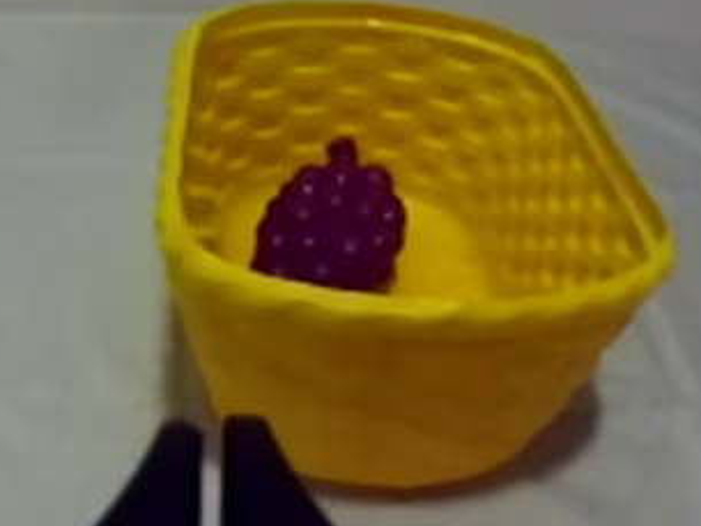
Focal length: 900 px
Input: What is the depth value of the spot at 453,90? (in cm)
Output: About 42.9 cm from the camera.
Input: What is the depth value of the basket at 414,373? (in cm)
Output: About 26.2 cm from the camera.
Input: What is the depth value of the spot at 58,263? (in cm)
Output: About 40.0 cm from the camera.
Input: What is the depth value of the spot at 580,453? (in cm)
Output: About 35.1 cm from the camera.
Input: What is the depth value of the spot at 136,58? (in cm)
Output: About 55.3 cm from the camera.
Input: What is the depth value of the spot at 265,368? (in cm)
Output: About 26.6 cm from the camera.
